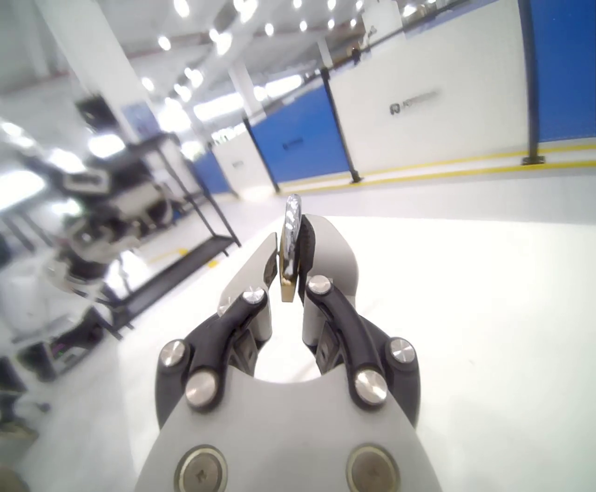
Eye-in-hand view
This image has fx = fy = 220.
Estimate depth: pixel 342,181. Give it in feet. Just the number.
Answer:
8.9
Which sits further from the lens, pixel 274,78 or the brass padlock at 287,283?
Answer:
pixel 274,78
Who's farther from the camera here, pixel 372,166 or pixel 520,172?
Answer:
pixel 372,166
Camera-to-pixel 491,209 range? Give it in feet. Just the number.
Answer:
4.1
Need depth of pixel 89,37 from the camera. Give it in feet. Just the number.
Answer:
6.0
Give the depth of pixel 521,182 relative to the camera. Give it in feet. Just the number.
Answer:
4.3
